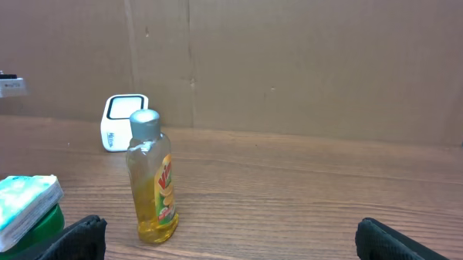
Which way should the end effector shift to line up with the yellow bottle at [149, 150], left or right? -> left
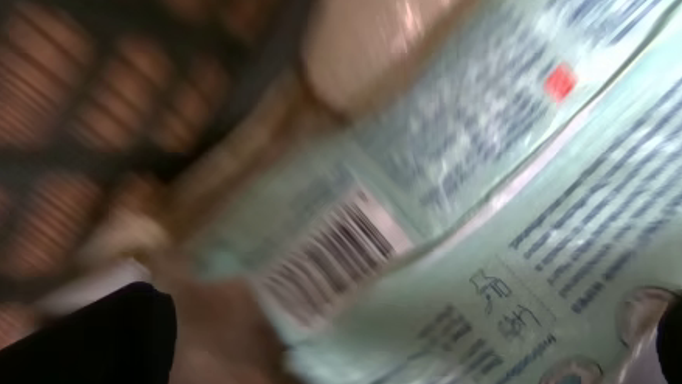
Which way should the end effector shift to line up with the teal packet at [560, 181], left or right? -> right
